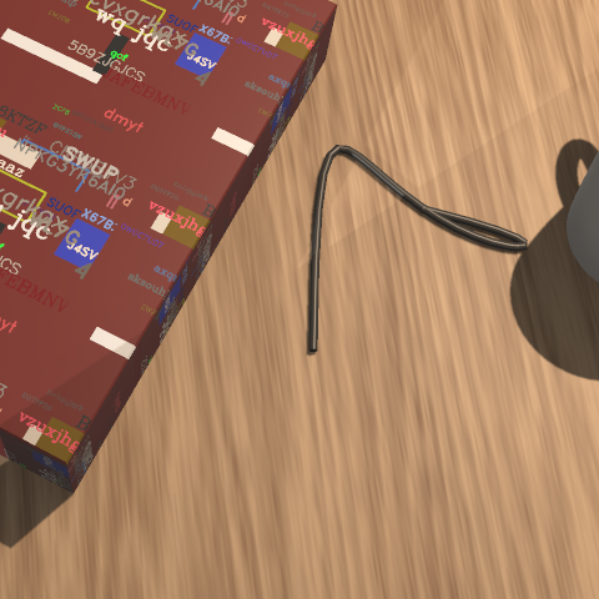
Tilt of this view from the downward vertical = 24°
